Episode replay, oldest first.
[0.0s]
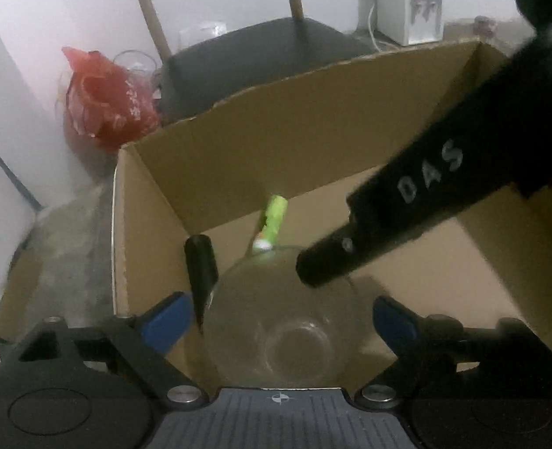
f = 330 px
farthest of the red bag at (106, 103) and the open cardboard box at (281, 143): the red bag
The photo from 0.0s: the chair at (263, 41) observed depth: 608 mm
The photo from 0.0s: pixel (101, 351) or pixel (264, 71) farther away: pixel (264, 71)
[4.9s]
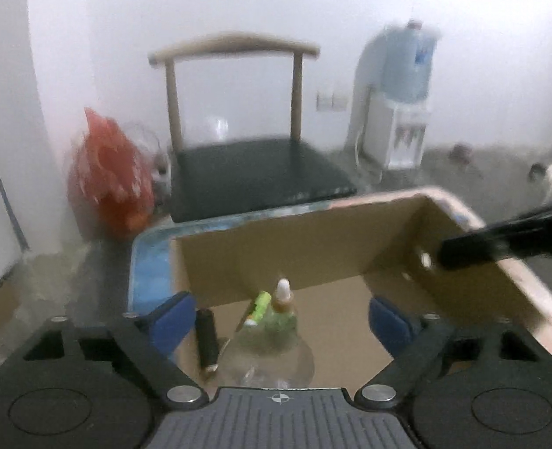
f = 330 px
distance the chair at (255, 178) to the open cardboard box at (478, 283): 514 mm
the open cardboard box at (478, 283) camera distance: 300 mm
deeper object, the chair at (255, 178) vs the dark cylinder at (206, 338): the chair
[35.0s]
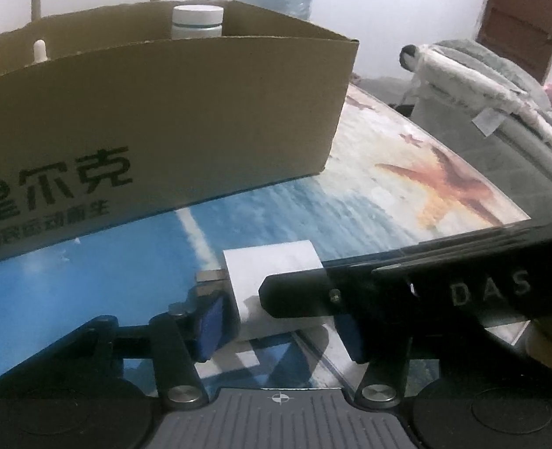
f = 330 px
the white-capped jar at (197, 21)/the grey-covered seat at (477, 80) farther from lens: the grey-covered seat
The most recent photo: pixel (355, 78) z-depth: 1917 mm
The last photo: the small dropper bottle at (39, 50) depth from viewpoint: 188 mm
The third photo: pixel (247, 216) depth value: 219 mm
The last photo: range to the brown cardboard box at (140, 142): 164 mm
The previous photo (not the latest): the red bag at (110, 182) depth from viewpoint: 953 mm
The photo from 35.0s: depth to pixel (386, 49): 2011 mm
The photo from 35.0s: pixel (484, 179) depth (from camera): 324 mm
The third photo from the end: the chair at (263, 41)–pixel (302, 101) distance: 484 mm
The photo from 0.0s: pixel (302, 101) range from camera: 222 mm
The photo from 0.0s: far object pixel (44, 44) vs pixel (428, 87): pixel (44, 44)
